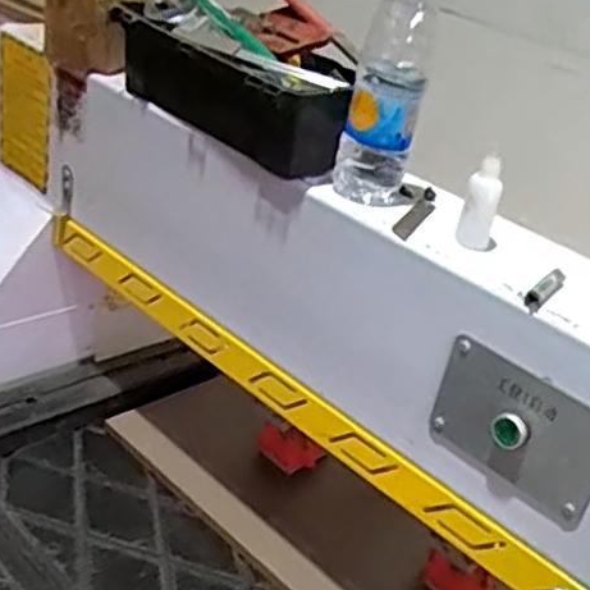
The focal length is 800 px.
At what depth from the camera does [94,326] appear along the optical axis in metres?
1.160

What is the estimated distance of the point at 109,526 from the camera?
3.103ft

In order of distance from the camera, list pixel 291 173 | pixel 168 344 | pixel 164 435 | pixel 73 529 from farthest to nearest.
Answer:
pixel 168 344
pixel 164 435
pixel 73 529
pixel 291 173

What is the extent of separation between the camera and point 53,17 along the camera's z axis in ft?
3.117

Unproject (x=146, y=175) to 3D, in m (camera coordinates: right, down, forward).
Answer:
(-0.170, -0.137, 0.939)

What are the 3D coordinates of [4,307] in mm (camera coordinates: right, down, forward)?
(-382, 17, 1077)

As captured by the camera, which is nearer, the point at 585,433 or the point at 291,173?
the point at 585,433

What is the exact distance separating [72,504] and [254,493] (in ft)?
0.793

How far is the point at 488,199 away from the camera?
0.673 metres

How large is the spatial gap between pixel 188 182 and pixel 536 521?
0.507m

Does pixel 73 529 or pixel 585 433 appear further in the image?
pixel 73 529

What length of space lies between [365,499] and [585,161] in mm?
1356

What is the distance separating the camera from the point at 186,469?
1.042 meters

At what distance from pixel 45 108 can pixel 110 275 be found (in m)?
0.227

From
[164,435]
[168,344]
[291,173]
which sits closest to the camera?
[291,173]

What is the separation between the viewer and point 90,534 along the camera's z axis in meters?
0.935

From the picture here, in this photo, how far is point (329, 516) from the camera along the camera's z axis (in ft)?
3.464

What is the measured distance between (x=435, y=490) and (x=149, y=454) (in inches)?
18.44

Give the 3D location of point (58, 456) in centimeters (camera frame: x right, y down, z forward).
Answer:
(-30.3, 20.7, 104.2)

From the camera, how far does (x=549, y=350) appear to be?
603 millimetres

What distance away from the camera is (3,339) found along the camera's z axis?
1.099 metres

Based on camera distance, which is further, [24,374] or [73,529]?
[24,374]

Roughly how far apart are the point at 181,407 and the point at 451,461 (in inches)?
20.48
